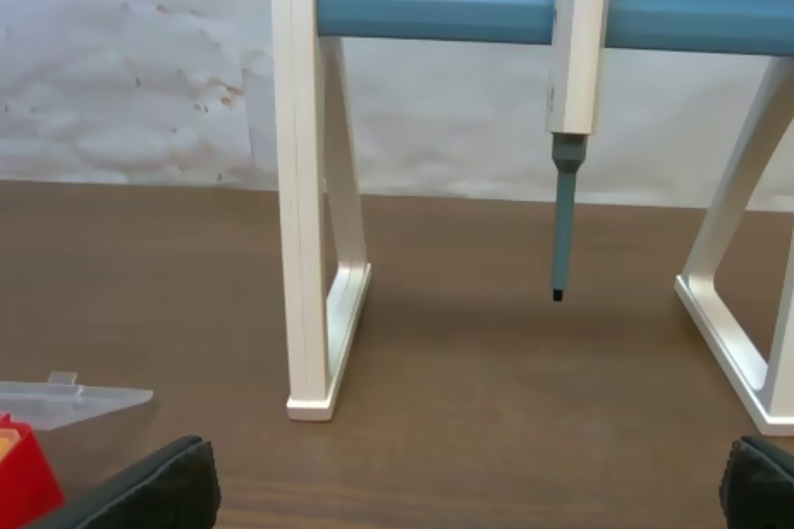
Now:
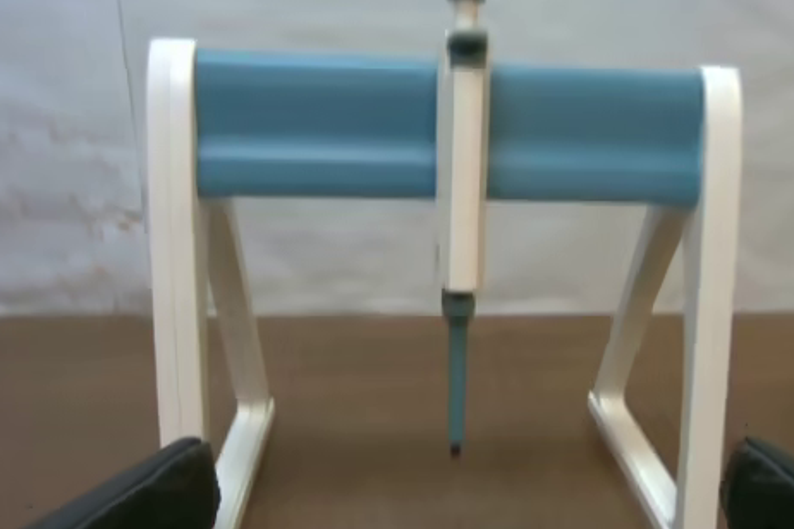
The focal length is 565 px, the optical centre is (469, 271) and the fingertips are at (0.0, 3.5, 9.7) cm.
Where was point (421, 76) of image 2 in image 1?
out of view
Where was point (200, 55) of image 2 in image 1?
out of view
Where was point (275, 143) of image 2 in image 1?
out of view
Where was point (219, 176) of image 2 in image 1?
[338, 14]
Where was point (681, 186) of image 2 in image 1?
out of view
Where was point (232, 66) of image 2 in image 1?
out of view
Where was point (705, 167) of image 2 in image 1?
out of view
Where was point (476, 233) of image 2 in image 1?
[595, 75]
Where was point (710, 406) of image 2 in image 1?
out of view
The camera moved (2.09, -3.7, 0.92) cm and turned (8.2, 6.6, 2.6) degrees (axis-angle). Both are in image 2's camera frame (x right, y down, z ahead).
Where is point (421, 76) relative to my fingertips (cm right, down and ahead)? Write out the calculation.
Match in image 1: out of view, so can't triangulate
Depth by eye ~ 28.2 cm
Right of the camera = (x - centre x) * depth / focal length = (421 - 469) * 28.2 / 565 = -2.4 cm
Down from the camera = (y - centre y) * depth / focal length = (76 - 271) * 28.2 / 565 = -9.7 cm
From the fingertips = (right, down, depth) - fingertips = (-2.4, -9.7, 28.2) - (0.0, 3.5, 9.7) = (-2.4, -13.2, 18.5) cm
Between the fingers? no
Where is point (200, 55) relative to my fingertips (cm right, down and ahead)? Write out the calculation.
Match in image 1: out of view, so can't triangulate
Depth by eye ~ 27.0 cm
Right of the camera ~ -13.0 cm
Down from the camera ~ -10.4 cm
From the fingertips = (right, down, depth) - fingertips = (-13.0, -10.4, 27.0) - (0.0, 3.5, 9.7) = (-13.0, -13.9, 17.3) cm
Between the fingers? no
